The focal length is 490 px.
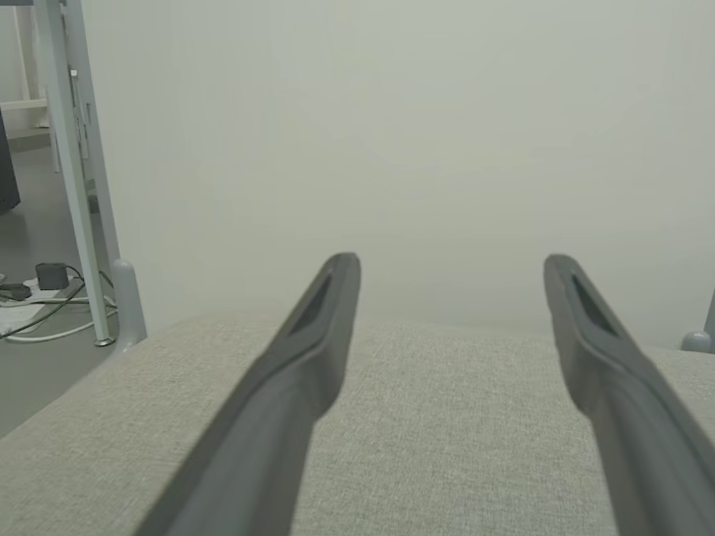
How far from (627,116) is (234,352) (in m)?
0.543

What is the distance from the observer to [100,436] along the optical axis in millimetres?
363

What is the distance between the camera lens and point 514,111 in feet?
2.060

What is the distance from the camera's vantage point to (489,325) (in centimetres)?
76.9

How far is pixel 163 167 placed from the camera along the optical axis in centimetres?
87.4

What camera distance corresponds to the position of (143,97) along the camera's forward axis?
2.730 ft

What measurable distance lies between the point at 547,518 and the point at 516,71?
0.543 meters

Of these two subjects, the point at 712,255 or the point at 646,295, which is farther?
the point at 646,295

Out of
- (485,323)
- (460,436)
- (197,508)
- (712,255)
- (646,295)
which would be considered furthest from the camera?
(485,323)

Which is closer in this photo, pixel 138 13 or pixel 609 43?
pixel 609 43

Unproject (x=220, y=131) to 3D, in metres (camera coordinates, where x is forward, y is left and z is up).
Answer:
(0.807, 0.208, 0.214)

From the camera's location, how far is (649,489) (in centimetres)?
5.6

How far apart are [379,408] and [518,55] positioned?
0.490 metres

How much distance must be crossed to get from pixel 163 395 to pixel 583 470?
30.1cm

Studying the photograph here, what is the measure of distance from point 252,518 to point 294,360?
0.023 meters

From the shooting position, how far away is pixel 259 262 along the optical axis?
0.881 meters

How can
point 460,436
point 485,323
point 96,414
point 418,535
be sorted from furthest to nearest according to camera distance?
point 485,323 > point 96,414 > point 460,436 > point 418,535

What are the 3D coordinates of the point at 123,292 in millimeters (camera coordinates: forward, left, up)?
(1009, 421, -42)

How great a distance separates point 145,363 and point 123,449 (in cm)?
11.8

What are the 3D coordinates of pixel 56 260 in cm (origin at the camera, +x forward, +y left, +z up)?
(163.1, 86.6, 2.9)

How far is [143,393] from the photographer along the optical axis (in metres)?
0.410

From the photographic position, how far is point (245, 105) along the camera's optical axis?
77.3cm

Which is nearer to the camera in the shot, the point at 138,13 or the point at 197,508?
the point at 197,508
